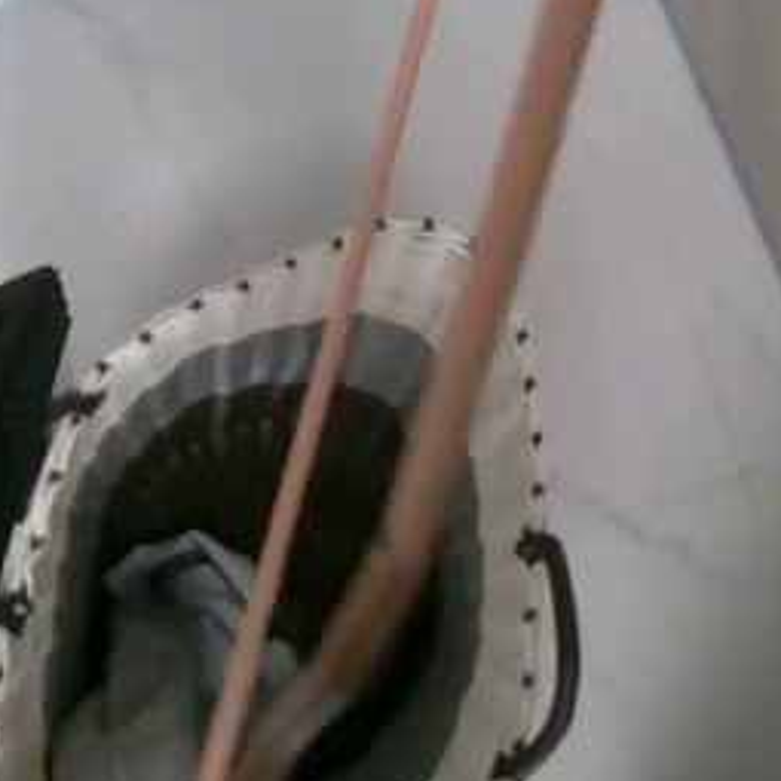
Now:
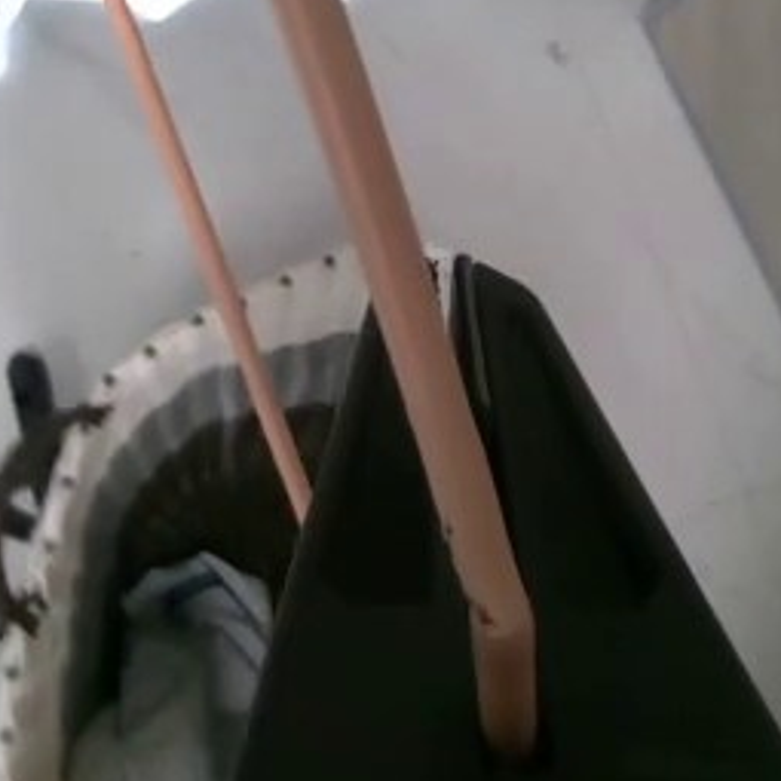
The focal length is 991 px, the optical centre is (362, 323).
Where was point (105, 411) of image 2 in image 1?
[97, 400]
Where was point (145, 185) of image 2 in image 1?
[136, 141]
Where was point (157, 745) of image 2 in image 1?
[146, 740]
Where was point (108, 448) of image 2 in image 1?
[98, 433]
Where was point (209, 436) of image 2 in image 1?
[201, 412]
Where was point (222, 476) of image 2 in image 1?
[211, 449]
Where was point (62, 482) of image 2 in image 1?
[51, 476]
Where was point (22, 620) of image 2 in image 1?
[7, 622]
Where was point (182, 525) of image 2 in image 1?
[170, 499]
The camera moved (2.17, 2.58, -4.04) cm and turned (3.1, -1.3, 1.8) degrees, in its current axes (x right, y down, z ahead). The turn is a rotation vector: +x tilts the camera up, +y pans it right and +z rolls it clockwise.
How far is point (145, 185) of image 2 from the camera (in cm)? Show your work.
Same point in image 1: (136, 141)
Lens distortion: small
With the camera's turn undone = (136, 141) rotated by (-3.1, 1.3, -1.8) degrees = (157, 203)
Disparity in y = 203 - 185 = 18 px
Pixels from centre = 203 - 323 = -120 px
Depth = (focal length * move down - pixels from centre * move ahead) / disparity = (991 * 2.58 - (-120) * (-4.04)) / 18 = (2556.78 - 484.8) / 18 = 2071.98 / 18 = 115.1 cm
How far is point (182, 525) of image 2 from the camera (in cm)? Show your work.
Same point in image 1: (170, 499)
Lens distortion: small
With the camera's turn undone = (170, 499) rotated by (-3.1, 1.3, -1.8) degrees = (198, 560)
Disparity in y = 560 - 525 = 35 px
Pixels from centre = 560 - 323 = 237 px
Depth = (focal length * move down - pixels from centre * move ahead) / disparity = (991 * 2.58 - 237 * (-4.04)) / 35 = (2556.78 - (-957.48)) / 35 = 3514.26 / 35 = 100.4 cm
